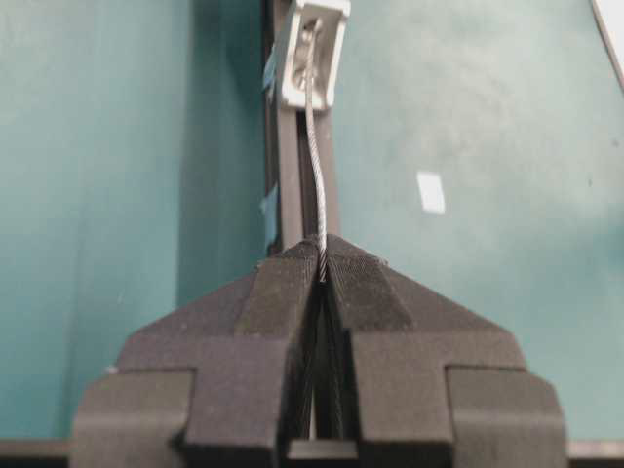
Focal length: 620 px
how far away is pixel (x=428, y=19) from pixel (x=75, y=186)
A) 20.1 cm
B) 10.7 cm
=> A
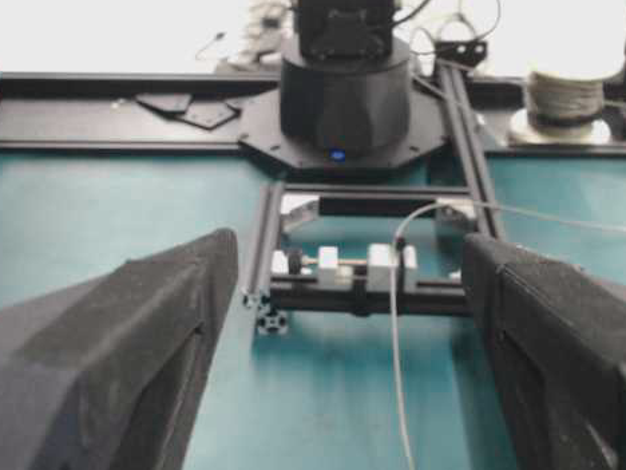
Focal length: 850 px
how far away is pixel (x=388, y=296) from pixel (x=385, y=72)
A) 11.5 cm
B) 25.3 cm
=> B
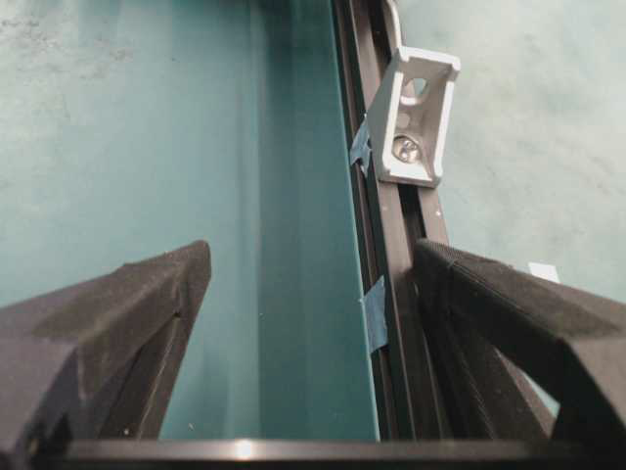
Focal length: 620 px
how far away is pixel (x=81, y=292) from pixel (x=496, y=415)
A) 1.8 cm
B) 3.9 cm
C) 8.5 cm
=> C
